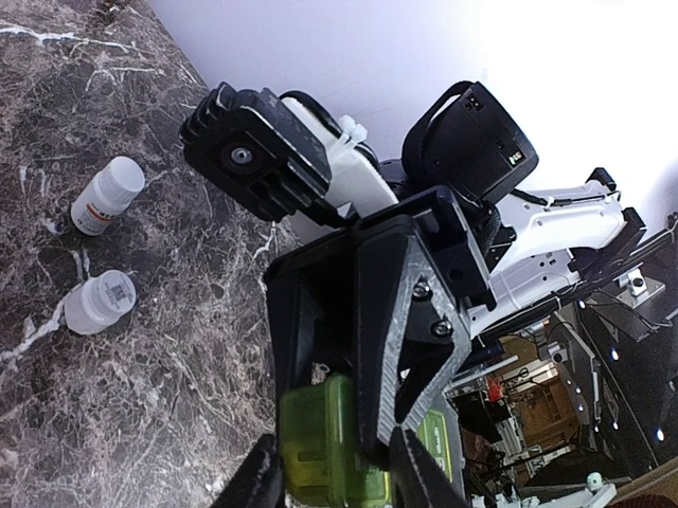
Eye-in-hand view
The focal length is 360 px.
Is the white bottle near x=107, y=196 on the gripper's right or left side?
left
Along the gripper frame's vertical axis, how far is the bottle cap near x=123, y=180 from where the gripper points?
1.9 inches up
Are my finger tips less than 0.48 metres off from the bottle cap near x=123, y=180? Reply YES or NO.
YES
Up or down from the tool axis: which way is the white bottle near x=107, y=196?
up
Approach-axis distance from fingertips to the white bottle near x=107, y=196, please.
approx. 5.4 inches
